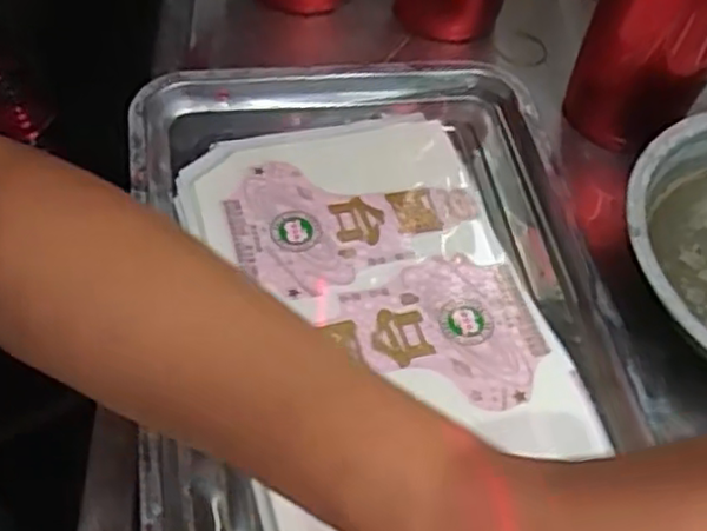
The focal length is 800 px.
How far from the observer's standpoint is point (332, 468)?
0.678ft

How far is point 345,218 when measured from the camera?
47.4cm

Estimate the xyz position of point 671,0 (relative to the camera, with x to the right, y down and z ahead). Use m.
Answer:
(0.183, -0.153, 0.479)

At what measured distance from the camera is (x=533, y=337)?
0.443 m

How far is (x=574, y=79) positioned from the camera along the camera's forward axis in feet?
1.811

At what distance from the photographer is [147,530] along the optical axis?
346 millimetres

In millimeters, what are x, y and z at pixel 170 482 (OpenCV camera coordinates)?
(-86, 102, 367)

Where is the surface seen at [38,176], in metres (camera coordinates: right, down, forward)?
(-0.115, -0.032, 0.287)

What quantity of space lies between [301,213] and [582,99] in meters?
0.217

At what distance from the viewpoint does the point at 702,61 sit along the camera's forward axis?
19.20 inches

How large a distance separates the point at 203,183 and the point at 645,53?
28.3cm

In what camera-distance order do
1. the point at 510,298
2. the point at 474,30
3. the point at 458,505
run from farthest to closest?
the point at 474,30
the point at 510,298
the point at 458,505

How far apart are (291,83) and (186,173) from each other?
0.326 feet

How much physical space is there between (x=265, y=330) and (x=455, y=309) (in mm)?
216

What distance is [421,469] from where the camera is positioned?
0.204 m

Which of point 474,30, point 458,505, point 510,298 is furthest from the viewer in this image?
point 474,30

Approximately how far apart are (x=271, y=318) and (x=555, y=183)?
0.302m

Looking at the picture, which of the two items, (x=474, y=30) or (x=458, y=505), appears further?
(x=474, y=30)

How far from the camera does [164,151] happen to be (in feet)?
1.630

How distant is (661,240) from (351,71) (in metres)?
0.221

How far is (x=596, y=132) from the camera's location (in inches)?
21.72
